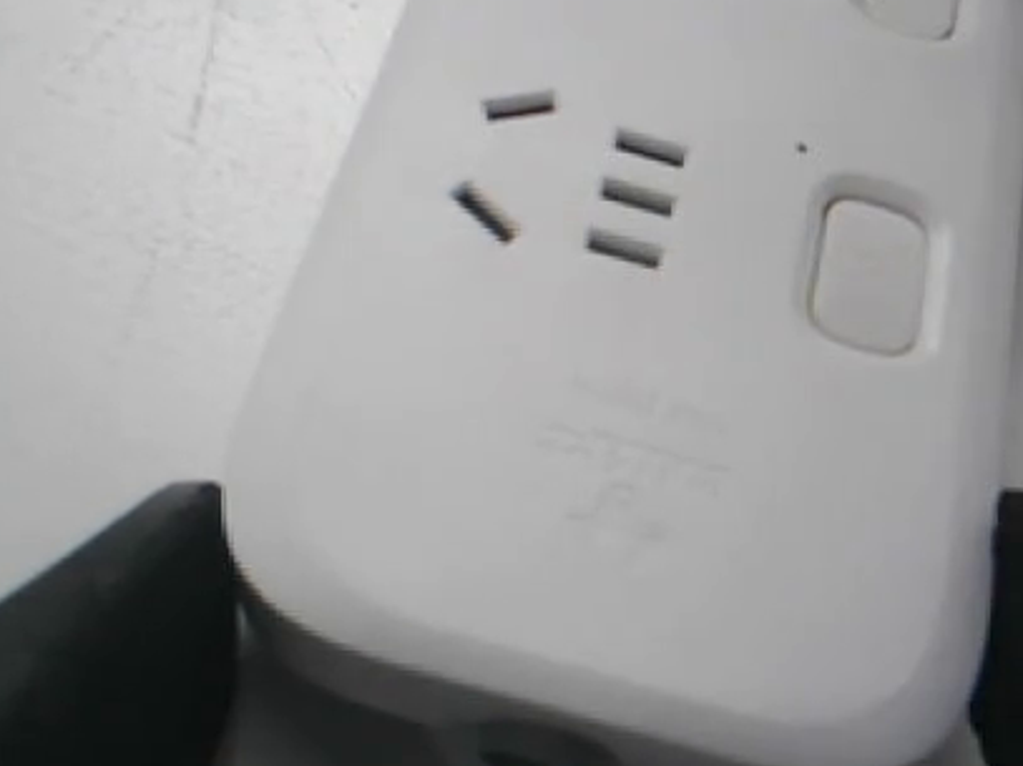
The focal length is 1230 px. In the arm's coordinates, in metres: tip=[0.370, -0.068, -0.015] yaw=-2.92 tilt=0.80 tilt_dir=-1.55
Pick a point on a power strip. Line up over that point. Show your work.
Power strip: at (654, 337)
Going straight down, the gripper lands at: (616, 635)
Offset right in the picture ≈ 0.000 m
Offset up in the picture ≈ 0.024 m
Picture right, in the arm's axes = (cos(yaw), sin(yaw)) = (cos(-2.92), sin(-2.92)) = (-0.976, -0.220)
Picture up, in the arm's axes = (-sin(yaw), cos(yaw)) = (0.220, -0.976)
Move = offset right * picture right + offset up * picture up = 0.000 * (-0.976, -0.220) + 0.024 * (0.220, -0.976) = (0.005, -0.023) m
New position = tip + move = (0.370, -0.068) + (0.005, -0.023) = (0.375, -0.091) m
Distance to move = sqrt(0.005^2 + (-0.023)^2) = 0.024 m
Lined up before moving (within 0.02 m)? 0.024 >= 0.02, so no
